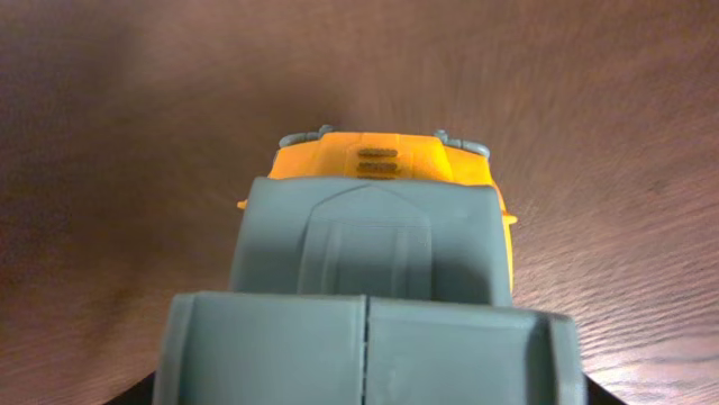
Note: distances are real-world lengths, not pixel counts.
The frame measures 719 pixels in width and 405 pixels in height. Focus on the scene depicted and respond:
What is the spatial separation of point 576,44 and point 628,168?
0.061m

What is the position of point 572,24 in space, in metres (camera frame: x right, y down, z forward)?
(0.100, -0.081, 0.166)

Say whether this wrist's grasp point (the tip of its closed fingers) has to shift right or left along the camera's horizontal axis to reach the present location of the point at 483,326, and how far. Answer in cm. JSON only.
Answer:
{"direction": "right", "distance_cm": 1.7}

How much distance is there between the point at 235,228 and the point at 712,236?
210 mm

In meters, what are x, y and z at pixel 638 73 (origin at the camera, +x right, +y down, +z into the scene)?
(0.129, -0.058, 0.164)

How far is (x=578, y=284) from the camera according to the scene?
15.8cm

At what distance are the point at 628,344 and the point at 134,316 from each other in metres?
0.215

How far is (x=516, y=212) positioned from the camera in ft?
0.526

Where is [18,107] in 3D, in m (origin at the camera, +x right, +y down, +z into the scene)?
(-0.155, -0.043, 0.166)

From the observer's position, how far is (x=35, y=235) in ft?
0.529

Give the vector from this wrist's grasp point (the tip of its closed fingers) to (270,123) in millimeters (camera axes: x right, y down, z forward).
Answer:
(-39, -70, 69)

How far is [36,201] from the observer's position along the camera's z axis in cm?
16.2

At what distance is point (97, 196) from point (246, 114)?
0.076 meters

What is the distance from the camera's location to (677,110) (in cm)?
16.3

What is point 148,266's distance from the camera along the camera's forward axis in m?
0.160

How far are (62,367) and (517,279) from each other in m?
0.202

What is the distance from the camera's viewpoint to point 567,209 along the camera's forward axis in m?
0.160

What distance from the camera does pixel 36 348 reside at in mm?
158

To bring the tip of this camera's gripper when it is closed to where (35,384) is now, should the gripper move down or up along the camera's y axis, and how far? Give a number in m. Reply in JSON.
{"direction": "down", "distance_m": 0.044}

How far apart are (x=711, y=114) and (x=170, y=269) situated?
25.2 cm

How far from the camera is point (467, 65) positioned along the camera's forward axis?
0.165 m

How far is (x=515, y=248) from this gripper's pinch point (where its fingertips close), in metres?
0.096
